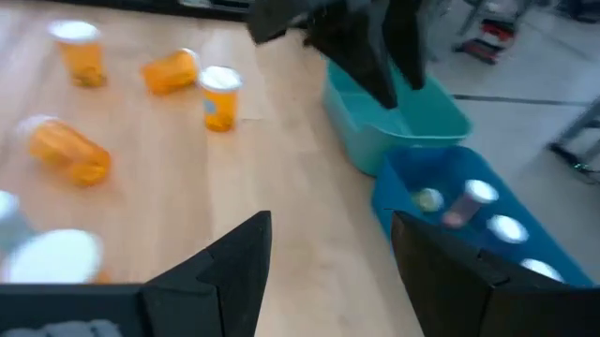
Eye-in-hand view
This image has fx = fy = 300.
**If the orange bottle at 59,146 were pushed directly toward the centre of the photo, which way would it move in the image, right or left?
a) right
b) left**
a

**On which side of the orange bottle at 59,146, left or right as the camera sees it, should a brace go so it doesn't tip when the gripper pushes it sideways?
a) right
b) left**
b

